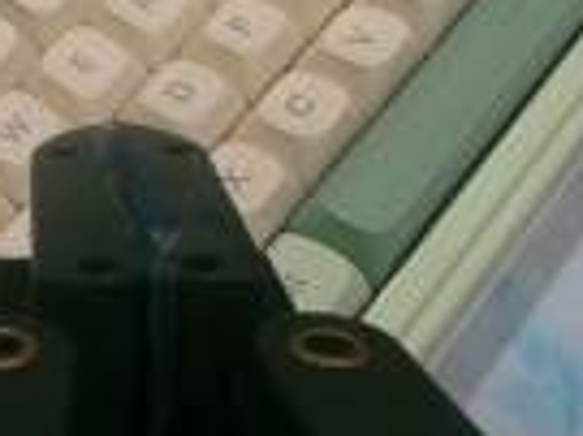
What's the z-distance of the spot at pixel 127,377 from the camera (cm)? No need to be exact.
roughly 9 cm
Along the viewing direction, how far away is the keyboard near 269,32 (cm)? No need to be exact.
roughly 18 cm
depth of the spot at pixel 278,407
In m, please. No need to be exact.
roughly 0.08 m
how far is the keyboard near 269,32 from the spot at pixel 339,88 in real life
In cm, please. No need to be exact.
roughly 2 cm
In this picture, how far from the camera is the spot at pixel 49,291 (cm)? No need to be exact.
roughly 8 cm
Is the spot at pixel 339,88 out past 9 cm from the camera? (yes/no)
yes
